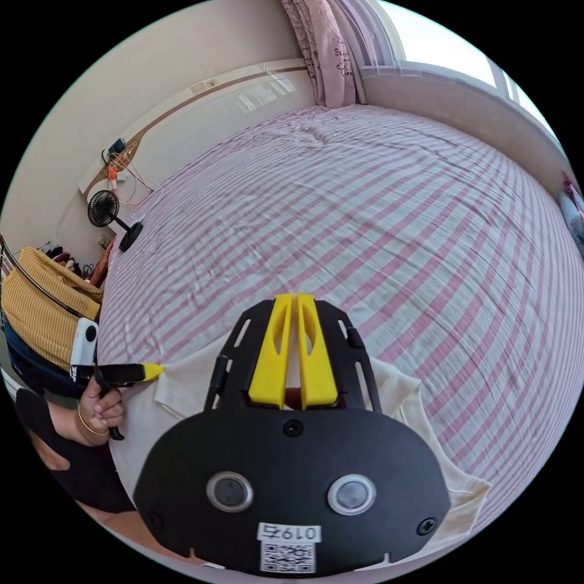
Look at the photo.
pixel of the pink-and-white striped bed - (364, 201)
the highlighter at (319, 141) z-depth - highlighter not found
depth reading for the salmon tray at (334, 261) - can't see any salmon tray
